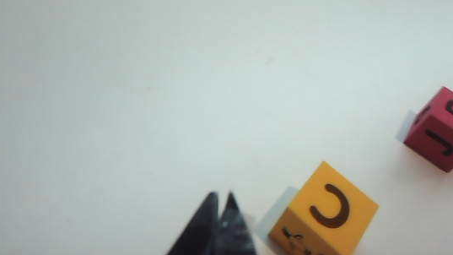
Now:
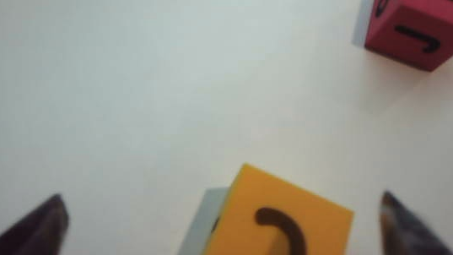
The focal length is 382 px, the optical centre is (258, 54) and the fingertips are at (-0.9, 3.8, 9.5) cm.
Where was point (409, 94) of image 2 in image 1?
[430, 180]
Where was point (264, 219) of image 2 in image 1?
[329, 189]
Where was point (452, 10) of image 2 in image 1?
out of view
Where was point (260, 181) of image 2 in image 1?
[330, 172]
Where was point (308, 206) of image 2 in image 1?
[354, 193]
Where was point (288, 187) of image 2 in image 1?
[345, 180]
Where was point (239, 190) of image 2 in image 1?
[318, 173]
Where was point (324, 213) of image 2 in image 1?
[362, 200]
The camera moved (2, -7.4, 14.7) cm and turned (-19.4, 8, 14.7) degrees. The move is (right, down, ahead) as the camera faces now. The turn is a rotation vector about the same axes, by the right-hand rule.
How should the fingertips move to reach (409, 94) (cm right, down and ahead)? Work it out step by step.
In image 1: (430, 180)
Lens distortion: small
With the camera's turn undone = (430, 180) rotated by (19.4, -8, -14.7) degrees = (373, 8)
Parallax in y = 8 - 94 = -86 px
Pixels from centre = 8 - 54 = -46 px
Depth = (focal length * move down - pixels from centre * move ahead) / parallax = (382 * (-7.4) - (-46) * 14.7) / (-86) = (-2826.8 - (-676.2)) / (-86) = -2150.6 / (-86) = 25.0 cm
Right of the camera = (x - centre x) * depth / focal length = (409 - 258) * 25.0 / 382 = 9.9 cm
Down from the camera = (y - centre y) * depth / focal length = (94 - 54) * 25.0 / 382 = 2.6 cm
From the fingertips = (right, down, depth) - fingertips = (9.9, 2.6, 25.0) - (-0.9, 3.8, 9.5) = (10.8, -1.2, 15.5) cm
Between the fingers? no
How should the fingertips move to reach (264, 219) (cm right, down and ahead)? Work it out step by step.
In image 1: (329, 189)
Lens distortion: small
With the camera's turn undone = (329, 189) rotated by (19.4, -8, -14.7) degrees = (286, 40)
Parallax in y = 40 - 219 = -179 px
Pixels from centre = 40 - 54 = -14 px
Depth = (focal length * move down - pixels from centre * move ahead) / parallax = (382 * (-7.4) - (-14) * 14.7) / (-179) = (-2826.8 - (-205.8)) / (-179) = -2621 / (-179) = 14.6 cm
Right of the camera = (x - centre x) * depth / focal length = (264 - 258) * 14.6 / 382 = 0.2 cm
Down from the camera = (y - centre y) * depth / focal length = (219 - 54) * 14.6 / 382 = 6.3 cm
From the fingertips = (right, down, depth) - fingertips = (0.2, 6.3, 14.6) - (-0.9, 3.8, 9.5) = (1.1, 2.5, 5.1) cm
Between the fingers? no
